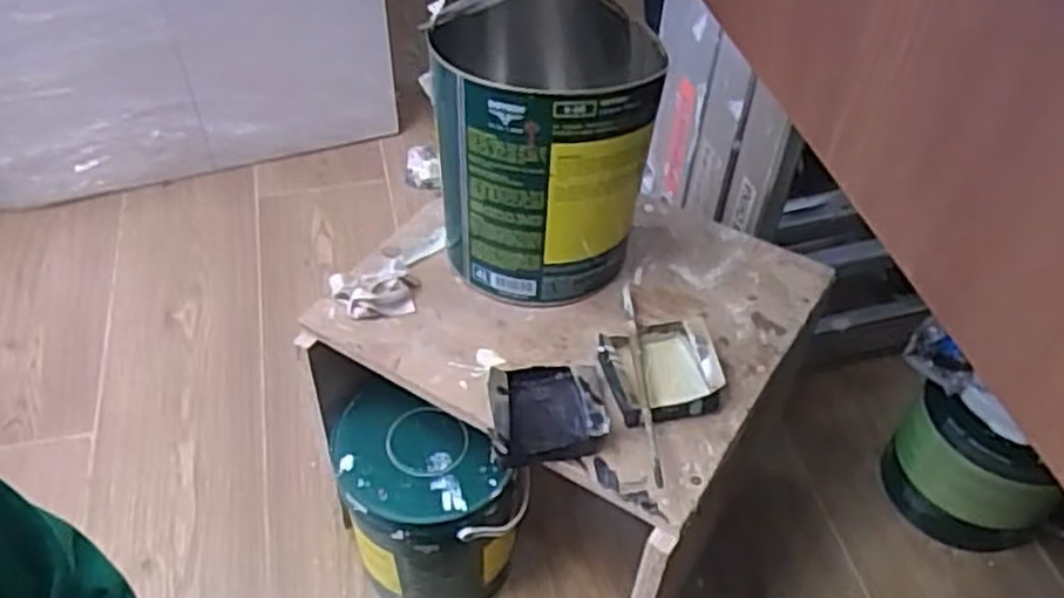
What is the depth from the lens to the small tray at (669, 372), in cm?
65.2
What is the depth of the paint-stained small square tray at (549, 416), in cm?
63.3
